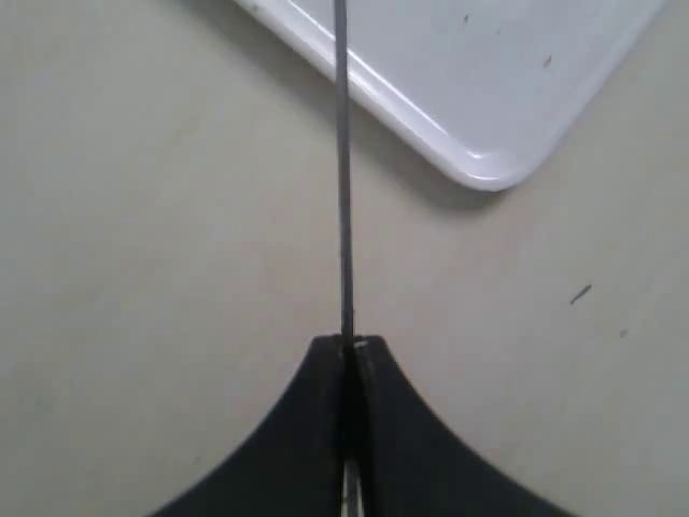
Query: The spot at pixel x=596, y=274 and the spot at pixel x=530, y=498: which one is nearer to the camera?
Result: spot at pixel x=530, y=498
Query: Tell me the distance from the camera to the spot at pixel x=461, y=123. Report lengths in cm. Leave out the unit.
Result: 25.2
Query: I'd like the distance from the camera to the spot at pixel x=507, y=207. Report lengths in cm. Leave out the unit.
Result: 26.3
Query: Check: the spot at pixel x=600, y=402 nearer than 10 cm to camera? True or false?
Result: False.
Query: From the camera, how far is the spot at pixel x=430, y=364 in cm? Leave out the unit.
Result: 26.7
